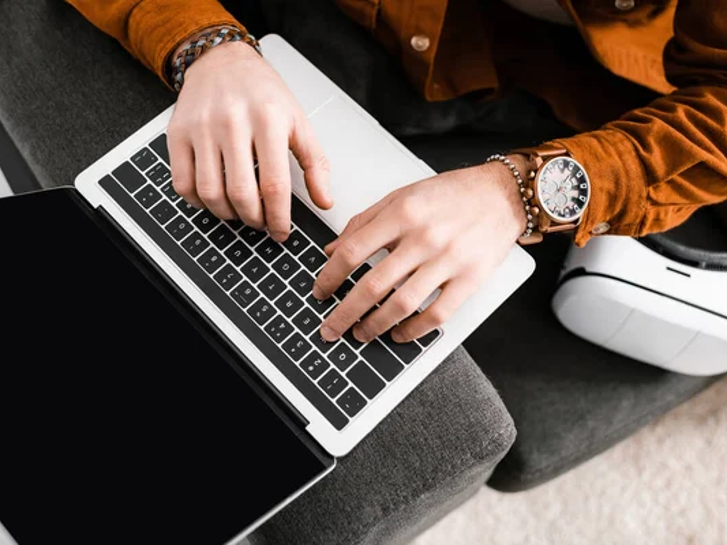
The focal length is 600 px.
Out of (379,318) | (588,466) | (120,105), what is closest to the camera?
(379,318)

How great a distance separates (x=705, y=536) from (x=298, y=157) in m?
1.19

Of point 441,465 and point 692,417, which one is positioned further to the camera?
point 692,417

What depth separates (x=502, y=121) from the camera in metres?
0.93

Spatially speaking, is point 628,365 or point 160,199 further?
point 628,365

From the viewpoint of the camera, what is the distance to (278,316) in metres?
0.63

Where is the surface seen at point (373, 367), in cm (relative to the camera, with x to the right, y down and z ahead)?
(1, 10, 61)

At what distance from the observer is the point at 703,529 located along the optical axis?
1.25 meters

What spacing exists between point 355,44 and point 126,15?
0.98 feet

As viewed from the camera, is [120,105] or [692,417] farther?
[692,417]

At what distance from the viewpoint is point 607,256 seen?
81cm

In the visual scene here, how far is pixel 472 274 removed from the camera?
0.62 meters

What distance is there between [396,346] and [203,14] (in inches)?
17.8

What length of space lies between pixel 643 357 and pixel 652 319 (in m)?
0.10

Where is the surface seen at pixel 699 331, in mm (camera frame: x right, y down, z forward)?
(450, 80, 798)

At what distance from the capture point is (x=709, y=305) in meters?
0.81

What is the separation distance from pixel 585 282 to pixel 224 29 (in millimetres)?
557

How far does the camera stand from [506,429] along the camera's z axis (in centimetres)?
66

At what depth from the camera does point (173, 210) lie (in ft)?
2.22

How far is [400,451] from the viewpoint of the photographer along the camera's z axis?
0.64 metres

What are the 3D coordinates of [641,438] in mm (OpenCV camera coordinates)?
(607, 361, 1300)

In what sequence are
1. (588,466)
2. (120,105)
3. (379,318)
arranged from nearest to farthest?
(379,318) → (120,105) → (588,466)

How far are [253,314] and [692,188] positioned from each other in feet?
1.68
